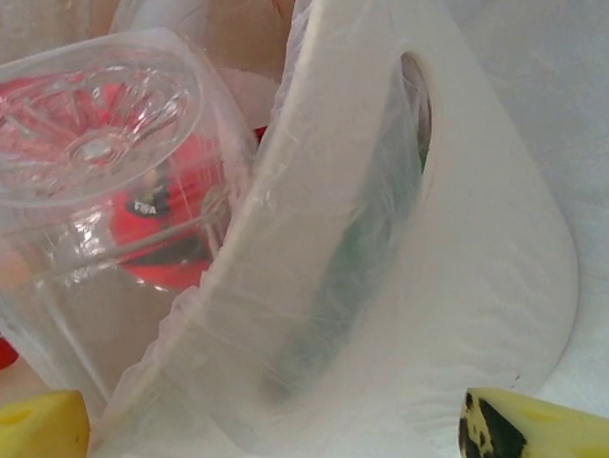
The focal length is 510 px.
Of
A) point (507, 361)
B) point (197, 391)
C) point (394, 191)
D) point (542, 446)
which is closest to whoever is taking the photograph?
point (542, 446)

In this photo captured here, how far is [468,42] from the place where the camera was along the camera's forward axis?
42.2cm

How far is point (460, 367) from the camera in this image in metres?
0.197

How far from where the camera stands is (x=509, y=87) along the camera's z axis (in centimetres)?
39.1

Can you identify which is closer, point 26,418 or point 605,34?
point 26,418

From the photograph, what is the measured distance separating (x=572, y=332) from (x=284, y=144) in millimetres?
297

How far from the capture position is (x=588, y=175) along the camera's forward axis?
1.117ft

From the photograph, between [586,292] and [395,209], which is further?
[586,292]

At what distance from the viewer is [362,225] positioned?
109 millimetres

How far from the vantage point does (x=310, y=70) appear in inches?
3.44

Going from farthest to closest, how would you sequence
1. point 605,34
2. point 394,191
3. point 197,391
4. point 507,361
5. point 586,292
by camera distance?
point 605,34 → point 586,292 → point 507,361 → point 394,191 → point 197,391

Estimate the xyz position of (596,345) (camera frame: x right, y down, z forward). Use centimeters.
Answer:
(17.1, 6.9, 31.1)

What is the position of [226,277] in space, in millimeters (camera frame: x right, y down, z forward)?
(-13, 8, 86)

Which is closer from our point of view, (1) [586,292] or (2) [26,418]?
(2) [26,418]

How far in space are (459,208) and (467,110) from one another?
2.9 centimetres

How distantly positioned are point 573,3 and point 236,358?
1.301 ft

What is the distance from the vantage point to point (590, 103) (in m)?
0.353

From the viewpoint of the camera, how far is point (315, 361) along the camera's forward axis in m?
0.118

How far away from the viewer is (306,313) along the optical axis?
105 millimetres

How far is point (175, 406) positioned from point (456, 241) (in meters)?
0.099

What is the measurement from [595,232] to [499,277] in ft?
0.560

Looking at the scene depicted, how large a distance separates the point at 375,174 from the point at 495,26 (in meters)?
0.365

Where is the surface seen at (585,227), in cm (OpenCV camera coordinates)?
(17.6, -0.1, 33.3)
